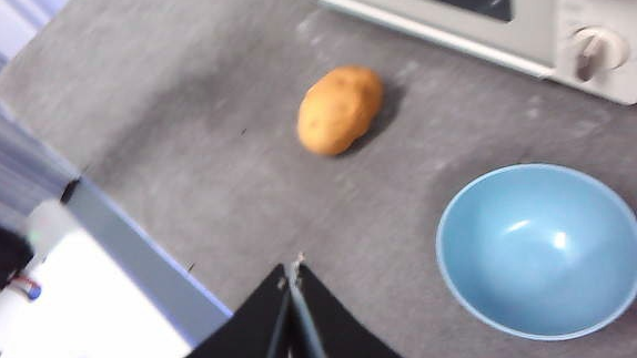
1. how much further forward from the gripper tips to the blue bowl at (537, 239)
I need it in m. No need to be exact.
In the pointing direction, the distance still to close between the jaws and the blue bowl at (537, 239) is 0.22 metres.
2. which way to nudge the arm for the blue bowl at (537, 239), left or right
To line up with the blue bowl at (537, 239), the gripper must shift right.
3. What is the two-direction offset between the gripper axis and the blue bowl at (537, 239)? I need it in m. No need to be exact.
To center the blue bowl at (537, 239) on the tool axis, the gripper moves 0.19 metres right and 0.11 metres down.
